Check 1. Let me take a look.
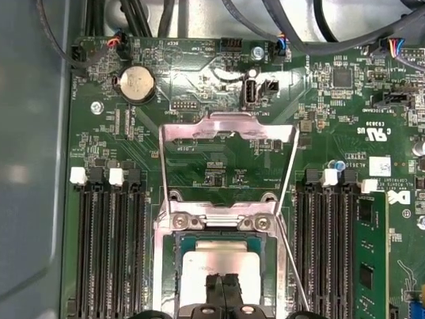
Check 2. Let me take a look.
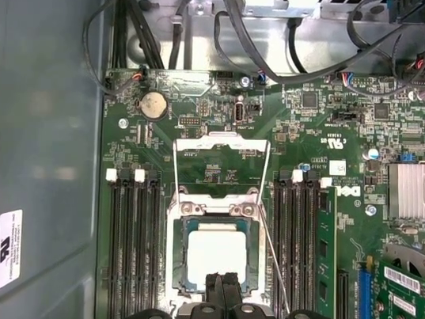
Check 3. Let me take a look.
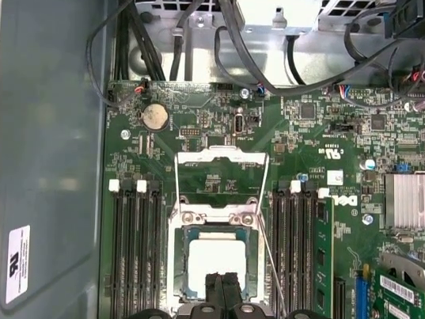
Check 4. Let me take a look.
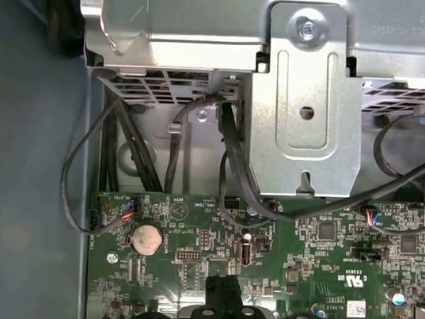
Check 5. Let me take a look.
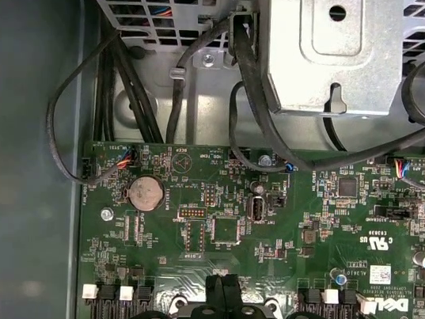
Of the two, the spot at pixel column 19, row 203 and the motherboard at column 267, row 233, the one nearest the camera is the spot at pixel column 19, row 203.
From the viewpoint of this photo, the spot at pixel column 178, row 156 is 191 mm away.
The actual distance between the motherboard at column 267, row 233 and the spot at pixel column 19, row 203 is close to 134 mm.
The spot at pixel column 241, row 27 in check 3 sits 182 mm from the camera.
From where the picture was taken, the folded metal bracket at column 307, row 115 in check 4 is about 138 mm away.
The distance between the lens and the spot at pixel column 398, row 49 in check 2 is 255 mm.
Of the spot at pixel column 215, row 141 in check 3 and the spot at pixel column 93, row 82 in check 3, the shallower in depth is the spot at pixel column 93, row 82 in check 3.
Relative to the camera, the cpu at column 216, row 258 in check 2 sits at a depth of 232 mm.
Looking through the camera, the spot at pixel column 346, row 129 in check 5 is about 208 mm away.
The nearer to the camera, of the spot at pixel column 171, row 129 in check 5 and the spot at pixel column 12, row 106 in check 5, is the spot at pixel column 12, row 106 in check 5.
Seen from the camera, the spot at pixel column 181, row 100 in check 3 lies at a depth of 252 mm.
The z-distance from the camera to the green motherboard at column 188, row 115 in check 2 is 245 mm.
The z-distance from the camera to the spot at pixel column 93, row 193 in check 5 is 188 mm.
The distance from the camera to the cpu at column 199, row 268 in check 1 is 170 mm.
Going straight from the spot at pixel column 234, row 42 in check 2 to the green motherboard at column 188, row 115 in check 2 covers 76 mm.
